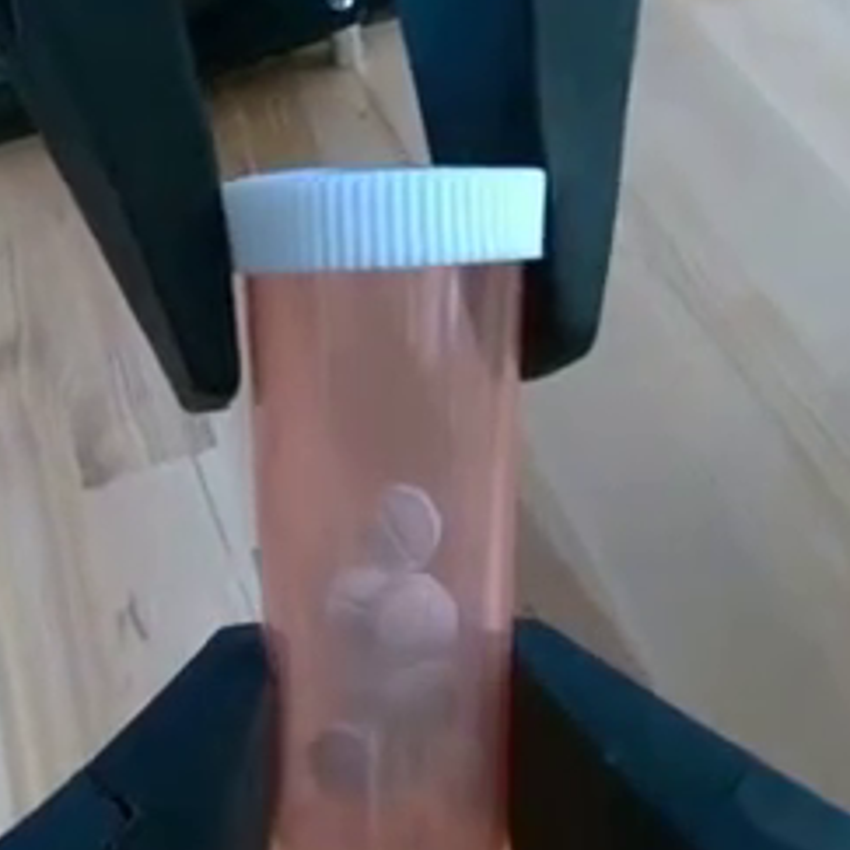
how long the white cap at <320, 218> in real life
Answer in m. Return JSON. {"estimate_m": 0.025}
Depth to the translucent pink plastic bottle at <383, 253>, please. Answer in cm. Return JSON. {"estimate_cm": 8.5}
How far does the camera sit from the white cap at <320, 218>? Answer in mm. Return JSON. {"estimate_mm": 85}
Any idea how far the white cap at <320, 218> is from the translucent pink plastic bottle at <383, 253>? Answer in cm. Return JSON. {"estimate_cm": 0.5}
